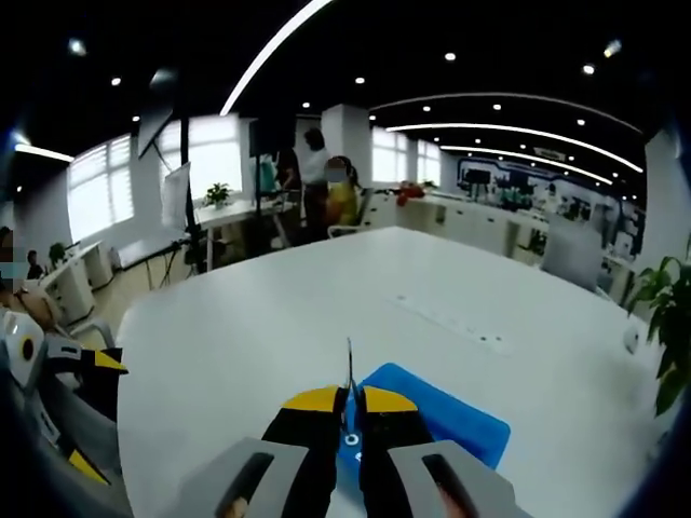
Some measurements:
| the point at (483,321)-the point at (430,203) closer to camera | the point at (483,321) |
| Euclidean the point at (212,275)–the point at (483,321) | 72cm |
| d(the point at (430,203), the point at (490,109)) | 268cm |
